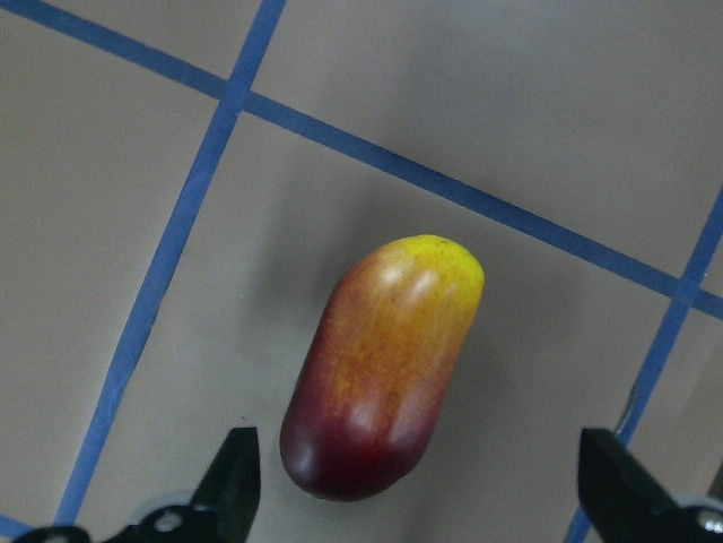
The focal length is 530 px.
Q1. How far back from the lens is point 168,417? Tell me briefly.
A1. I'd say 25.7 cm.

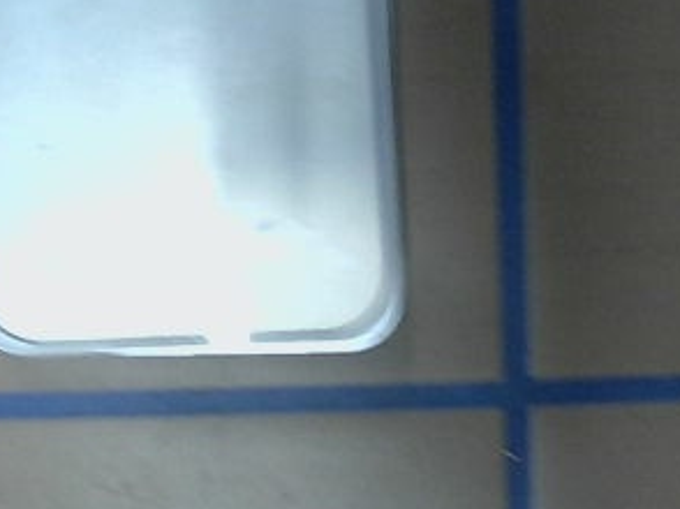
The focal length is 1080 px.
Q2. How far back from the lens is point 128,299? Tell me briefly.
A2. I'd say 38.6 cm.

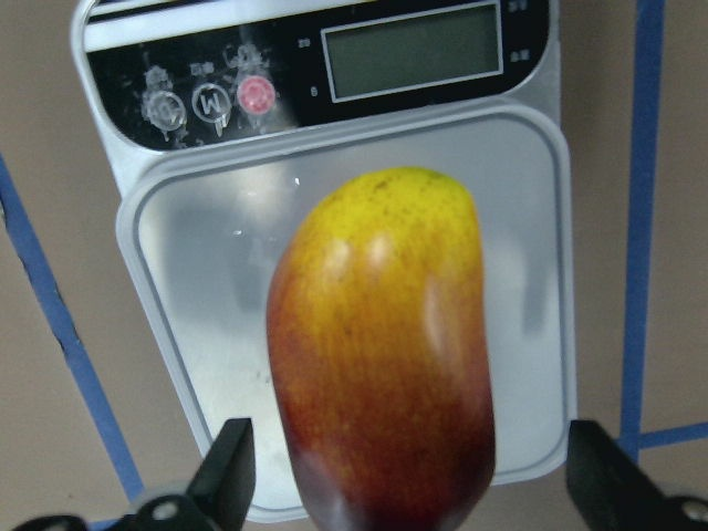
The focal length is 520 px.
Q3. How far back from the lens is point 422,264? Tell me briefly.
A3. I'd say 12.8 cm.

